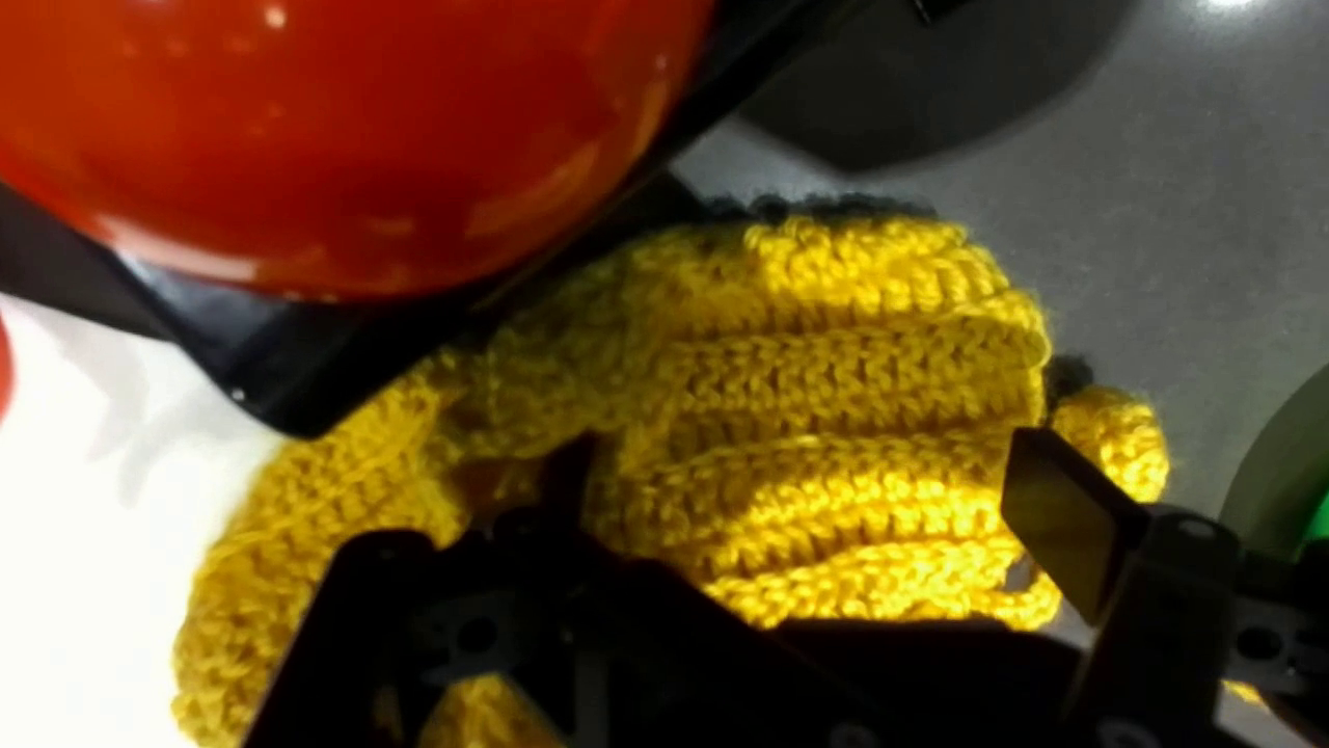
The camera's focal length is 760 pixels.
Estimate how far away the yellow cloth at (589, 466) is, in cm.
17.2
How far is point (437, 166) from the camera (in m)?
0.08
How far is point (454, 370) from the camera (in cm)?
15.9
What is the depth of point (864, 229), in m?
0.17
